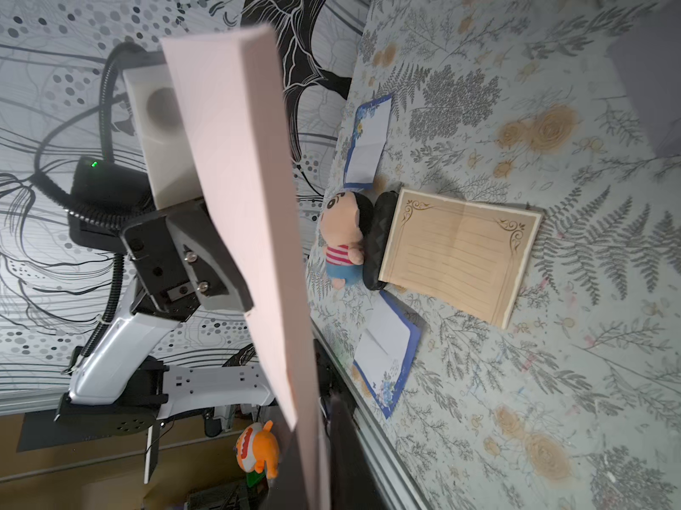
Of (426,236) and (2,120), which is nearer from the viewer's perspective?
(426,236)

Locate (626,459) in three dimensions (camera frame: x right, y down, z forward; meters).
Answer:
(0.236, 0.159, 0.254)

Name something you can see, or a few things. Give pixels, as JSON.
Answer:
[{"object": "pink sheet", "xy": [245, 198]}]

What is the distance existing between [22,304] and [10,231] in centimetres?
15.5

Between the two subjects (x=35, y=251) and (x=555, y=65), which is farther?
(x=35, y=251)

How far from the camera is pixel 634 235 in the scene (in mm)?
261

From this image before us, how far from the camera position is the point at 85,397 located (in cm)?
34.2

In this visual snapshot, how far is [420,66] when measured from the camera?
491 millimetres

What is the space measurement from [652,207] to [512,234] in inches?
4.20

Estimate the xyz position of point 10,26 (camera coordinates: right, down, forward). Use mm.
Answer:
(-548, -354, 437)

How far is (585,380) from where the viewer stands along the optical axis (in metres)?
0.280

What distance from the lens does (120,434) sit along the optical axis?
385 mm

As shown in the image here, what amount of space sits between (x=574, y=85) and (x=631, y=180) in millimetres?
109

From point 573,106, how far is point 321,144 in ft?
1.837

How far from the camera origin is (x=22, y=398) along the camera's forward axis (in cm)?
64.3

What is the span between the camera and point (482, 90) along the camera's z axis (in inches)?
15.42

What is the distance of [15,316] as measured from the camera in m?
0.579

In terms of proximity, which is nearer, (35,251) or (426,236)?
(426,236)
